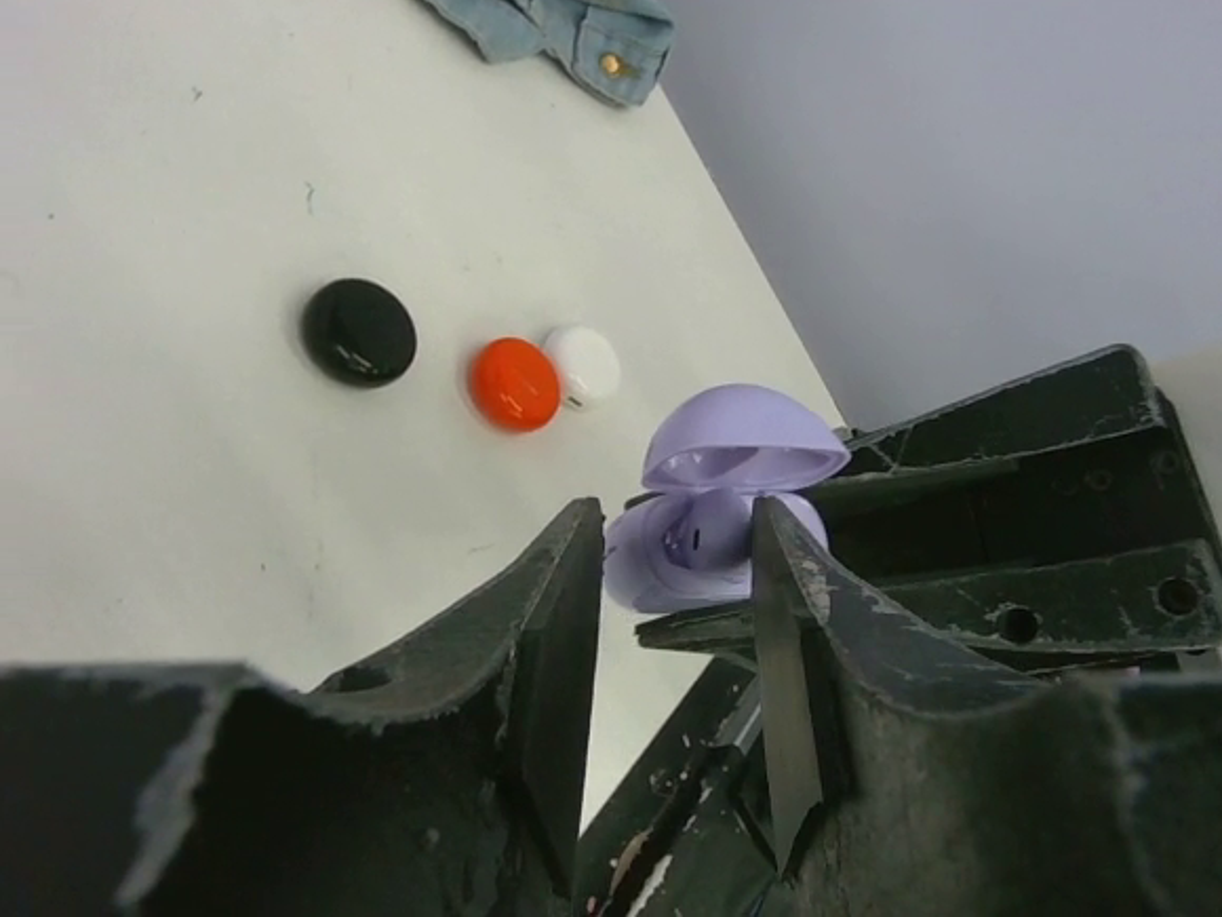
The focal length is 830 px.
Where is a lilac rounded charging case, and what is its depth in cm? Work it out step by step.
Location: (738, 443)
Endpoints: (682, 608), (786, 396)
Apparent size = √((786 − 682)² + (608 − 396)²) = 236 px
Real size ≈ 4.5 cm
Depth = focal length × real size / apparent size = 830 × 4.5 / 236 = 15.8 cm
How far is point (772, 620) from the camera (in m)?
0.110
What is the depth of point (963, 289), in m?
0.667
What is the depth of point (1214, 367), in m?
0.191
